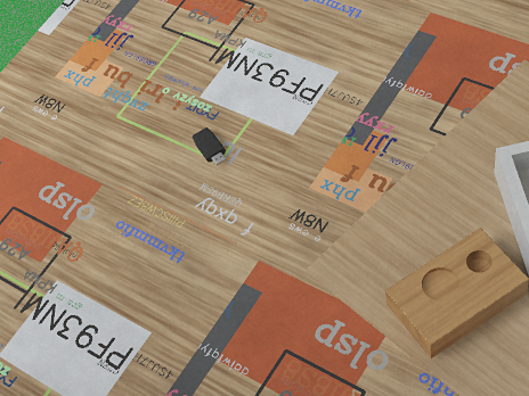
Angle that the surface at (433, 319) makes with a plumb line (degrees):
90 deg
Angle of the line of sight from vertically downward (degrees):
35 deg
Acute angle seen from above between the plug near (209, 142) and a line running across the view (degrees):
60 deg
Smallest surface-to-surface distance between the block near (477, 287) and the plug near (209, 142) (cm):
16 centimeters
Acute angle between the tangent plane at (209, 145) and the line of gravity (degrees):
90 deg
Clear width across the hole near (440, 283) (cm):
2 centimeters
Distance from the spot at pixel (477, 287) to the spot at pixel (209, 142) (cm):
22 centimeters
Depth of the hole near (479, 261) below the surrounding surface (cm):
1 centimeter
